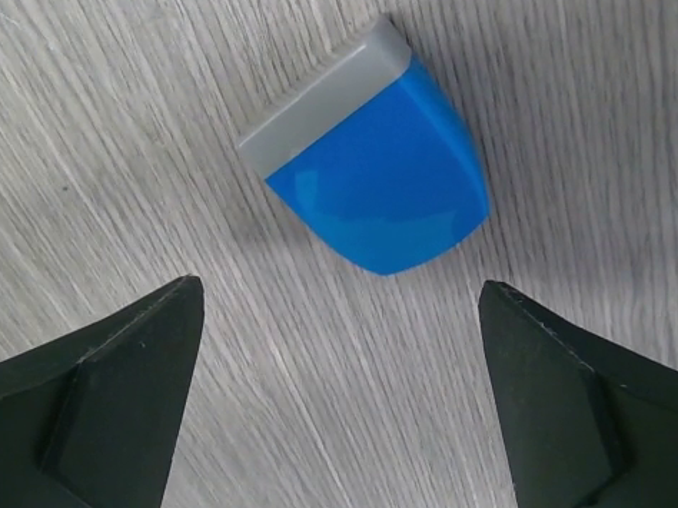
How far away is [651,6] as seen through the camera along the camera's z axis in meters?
0.116

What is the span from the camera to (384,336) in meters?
0.179

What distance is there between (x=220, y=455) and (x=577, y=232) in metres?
0.160

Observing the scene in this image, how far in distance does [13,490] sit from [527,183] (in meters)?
0.124

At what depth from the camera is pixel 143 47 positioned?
0.139 m

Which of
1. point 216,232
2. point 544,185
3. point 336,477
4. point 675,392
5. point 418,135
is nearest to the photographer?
point 675,392

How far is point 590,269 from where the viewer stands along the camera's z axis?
0.506ft

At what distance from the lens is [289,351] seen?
189 millimetres

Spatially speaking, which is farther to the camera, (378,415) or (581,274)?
(378,415)

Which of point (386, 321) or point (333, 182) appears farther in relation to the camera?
point (386, 321)

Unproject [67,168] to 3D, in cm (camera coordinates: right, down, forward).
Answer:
(-7.9, -2.5, 16.2)

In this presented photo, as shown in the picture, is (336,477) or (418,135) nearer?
(418,135)

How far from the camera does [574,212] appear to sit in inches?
5.73

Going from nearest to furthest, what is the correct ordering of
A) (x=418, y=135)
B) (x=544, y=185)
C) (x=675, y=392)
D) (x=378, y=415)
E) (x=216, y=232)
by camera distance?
(x=675, y=392) → (x=418, y=135) → (x=544, y=185) → (x=216, y=232) → (x=378, y=415)

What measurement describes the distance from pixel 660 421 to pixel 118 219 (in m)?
0.151

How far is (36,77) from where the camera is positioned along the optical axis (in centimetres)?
14.8

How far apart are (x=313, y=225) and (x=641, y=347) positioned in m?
0.107

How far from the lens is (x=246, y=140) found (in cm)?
12.6

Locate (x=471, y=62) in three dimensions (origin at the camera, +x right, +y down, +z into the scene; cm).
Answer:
(3.1, -4.5, 12.8)

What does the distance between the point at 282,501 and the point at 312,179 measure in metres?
0.164

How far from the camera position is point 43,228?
17.6 cm

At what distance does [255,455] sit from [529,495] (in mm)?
137

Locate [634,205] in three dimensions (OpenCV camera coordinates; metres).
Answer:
(0.076, -0.013, 0.142)
